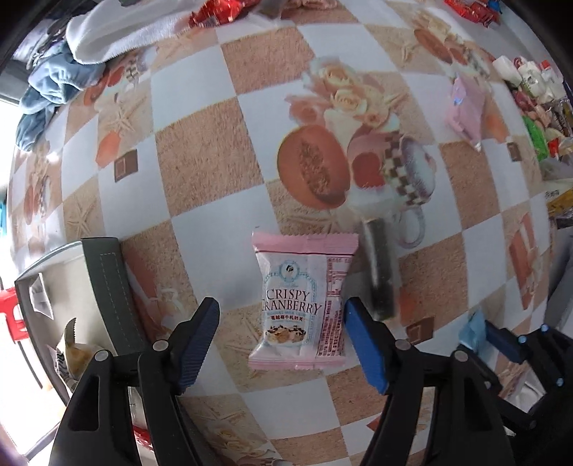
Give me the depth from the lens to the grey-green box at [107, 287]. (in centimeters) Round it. 10cm
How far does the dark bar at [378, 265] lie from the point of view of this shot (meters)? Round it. 0.12m
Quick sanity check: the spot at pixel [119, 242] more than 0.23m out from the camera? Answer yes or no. no
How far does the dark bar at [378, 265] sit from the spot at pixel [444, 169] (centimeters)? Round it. 9cm
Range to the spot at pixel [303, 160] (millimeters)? 120mm
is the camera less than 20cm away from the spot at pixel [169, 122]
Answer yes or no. yes
